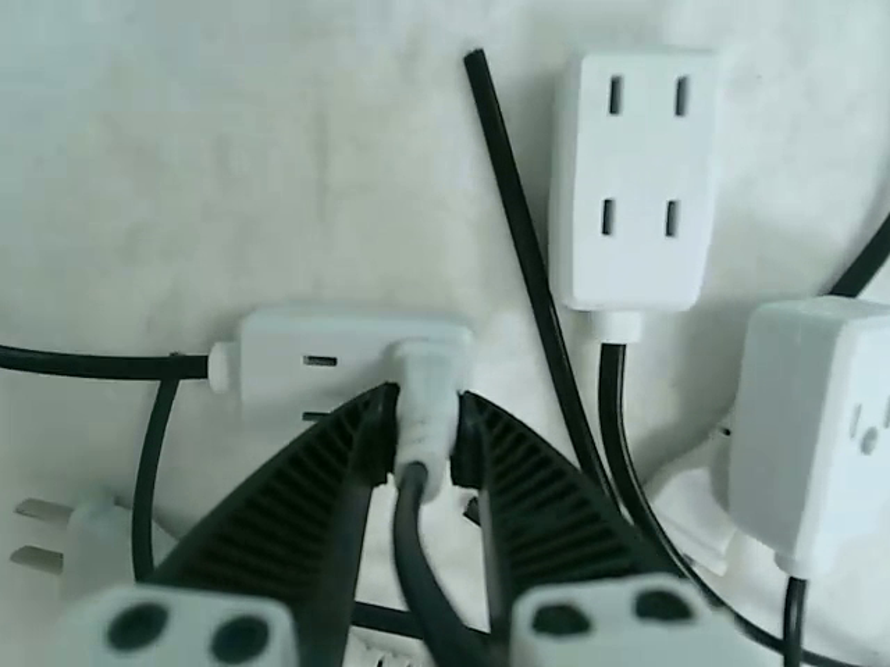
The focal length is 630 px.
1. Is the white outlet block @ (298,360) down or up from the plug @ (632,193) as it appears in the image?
Down
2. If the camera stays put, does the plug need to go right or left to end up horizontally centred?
Left
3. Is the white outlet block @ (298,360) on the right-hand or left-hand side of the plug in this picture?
Left
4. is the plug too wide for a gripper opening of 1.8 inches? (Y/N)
N
